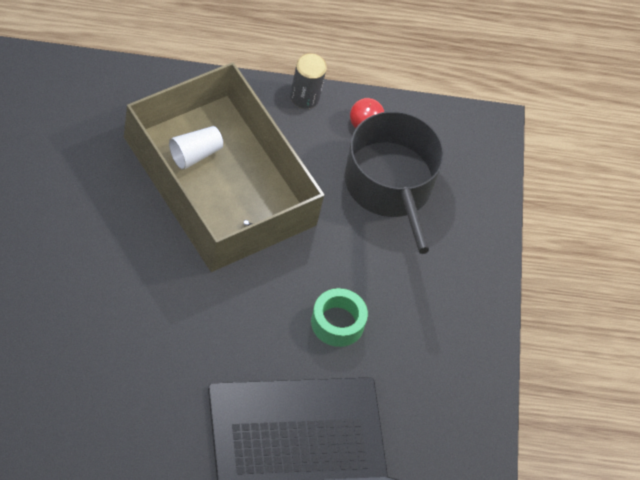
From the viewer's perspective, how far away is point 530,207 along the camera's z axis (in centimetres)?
568.6

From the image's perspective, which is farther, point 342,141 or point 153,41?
point 153,41

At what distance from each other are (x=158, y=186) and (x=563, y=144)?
1444 mm

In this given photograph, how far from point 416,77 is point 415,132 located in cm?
102.9

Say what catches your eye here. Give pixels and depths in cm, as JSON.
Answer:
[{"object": "pot", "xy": [394, 167], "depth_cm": 486.7}, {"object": "can", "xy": [308, 80], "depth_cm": 483.0}]

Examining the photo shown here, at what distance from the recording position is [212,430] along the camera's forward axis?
14.659 ft

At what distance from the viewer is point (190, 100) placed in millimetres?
4838

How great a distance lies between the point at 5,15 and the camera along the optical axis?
5.785m

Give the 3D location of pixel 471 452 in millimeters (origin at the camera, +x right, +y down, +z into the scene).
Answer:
(306, 429, 4527)

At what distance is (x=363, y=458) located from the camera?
4.472 meters

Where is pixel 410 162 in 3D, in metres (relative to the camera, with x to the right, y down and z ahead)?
(0.197, -0.169, 4.880)

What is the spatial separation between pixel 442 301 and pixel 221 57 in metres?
1.354

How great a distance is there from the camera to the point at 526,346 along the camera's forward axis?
546.7 centimetres

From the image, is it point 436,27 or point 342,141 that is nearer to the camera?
point 342,141

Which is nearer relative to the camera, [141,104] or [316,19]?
[141,104]

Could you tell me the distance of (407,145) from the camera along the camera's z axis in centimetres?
489.3

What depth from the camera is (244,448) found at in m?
4.450

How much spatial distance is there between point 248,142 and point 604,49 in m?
1.490
